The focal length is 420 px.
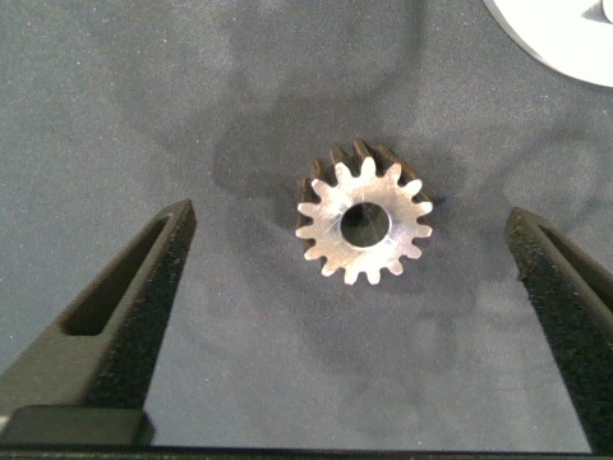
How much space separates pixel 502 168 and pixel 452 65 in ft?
0.135

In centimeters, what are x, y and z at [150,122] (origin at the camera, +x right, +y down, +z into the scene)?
(-5.2, -3.6, 13.8)

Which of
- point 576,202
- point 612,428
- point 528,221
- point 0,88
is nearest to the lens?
point 612,428

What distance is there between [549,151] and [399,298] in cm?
7.8

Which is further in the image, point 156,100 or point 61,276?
point 61,276

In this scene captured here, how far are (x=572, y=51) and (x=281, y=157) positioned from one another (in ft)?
0.325

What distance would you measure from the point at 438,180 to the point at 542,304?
0.194 feet

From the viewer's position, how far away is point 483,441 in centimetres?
20.4

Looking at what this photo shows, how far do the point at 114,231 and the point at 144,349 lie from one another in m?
0.077

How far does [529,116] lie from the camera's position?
140mm

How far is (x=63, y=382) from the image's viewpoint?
0.067 metres

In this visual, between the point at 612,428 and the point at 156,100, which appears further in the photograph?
the point at 156,100

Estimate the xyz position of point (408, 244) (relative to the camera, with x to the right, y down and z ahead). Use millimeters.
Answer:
(32, 5, 131)

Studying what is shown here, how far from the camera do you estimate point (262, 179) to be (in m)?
0.147

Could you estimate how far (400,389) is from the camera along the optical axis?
0.620ft

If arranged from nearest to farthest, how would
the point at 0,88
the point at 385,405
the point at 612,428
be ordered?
the point at 612,428 < the point at 0,88 < the point at 385,405

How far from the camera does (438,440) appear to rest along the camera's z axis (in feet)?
0.667

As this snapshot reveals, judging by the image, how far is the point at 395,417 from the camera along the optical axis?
19.6 cm

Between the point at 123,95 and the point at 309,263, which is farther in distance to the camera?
the point at 309,263

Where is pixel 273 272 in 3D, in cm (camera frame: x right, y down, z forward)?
(-1.3, 1.7, 16.3)

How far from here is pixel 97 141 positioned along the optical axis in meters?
0.140

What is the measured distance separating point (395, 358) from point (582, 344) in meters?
0.103

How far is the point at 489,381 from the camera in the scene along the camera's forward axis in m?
0.188
